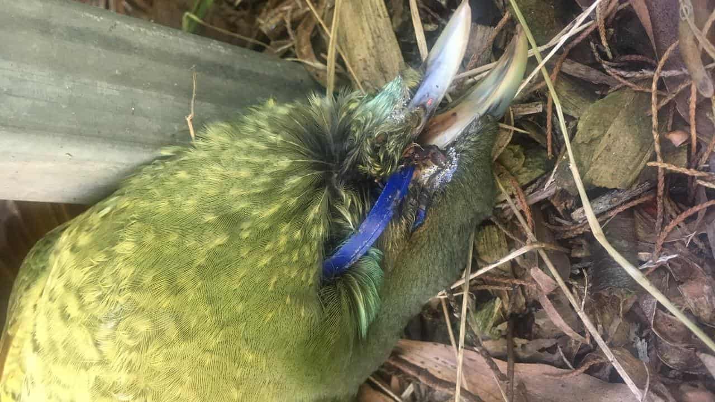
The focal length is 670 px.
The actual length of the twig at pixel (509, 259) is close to four centimetres.
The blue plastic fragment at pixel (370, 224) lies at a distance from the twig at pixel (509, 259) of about four centimetres.
